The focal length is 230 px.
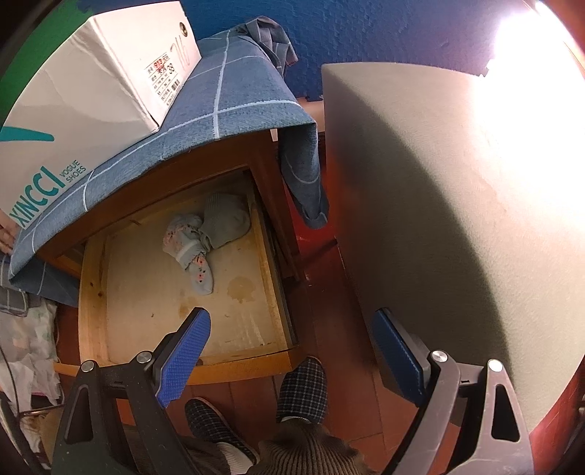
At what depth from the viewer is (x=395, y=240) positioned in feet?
0.588

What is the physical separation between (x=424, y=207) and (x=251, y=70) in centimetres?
16.4

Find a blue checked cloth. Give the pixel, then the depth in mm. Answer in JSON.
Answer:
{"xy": [234, 91], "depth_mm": 119}

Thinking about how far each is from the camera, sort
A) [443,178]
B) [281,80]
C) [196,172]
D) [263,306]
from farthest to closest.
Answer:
1. [263,306]
2. [196,172]
3. [281,80]
4. [443,178]

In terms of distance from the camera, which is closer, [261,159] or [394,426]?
[261,159]

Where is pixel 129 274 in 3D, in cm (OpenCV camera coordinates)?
(-28.7, 4.8, 32.7)

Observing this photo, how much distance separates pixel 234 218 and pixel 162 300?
171 millimetres

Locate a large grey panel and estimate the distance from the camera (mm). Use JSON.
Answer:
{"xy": [439, 219], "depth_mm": 108}

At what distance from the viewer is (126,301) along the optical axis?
1.008ft

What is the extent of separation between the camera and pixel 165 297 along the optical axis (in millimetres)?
302

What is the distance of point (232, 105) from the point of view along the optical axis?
11.1 cm

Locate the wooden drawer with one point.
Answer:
(95, 292)

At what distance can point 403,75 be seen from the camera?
0.162 meters

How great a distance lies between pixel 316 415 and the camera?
333 mm

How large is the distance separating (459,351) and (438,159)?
12.2 cm

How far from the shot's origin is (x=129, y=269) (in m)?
0.331

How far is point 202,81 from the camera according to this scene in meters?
0.144

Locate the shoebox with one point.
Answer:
[80,95]

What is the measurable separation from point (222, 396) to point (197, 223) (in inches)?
16.28

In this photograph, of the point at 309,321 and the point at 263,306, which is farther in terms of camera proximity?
the point at 309,321

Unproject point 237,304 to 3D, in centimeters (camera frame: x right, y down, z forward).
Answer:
(-7.0, 7.6, 28.4)
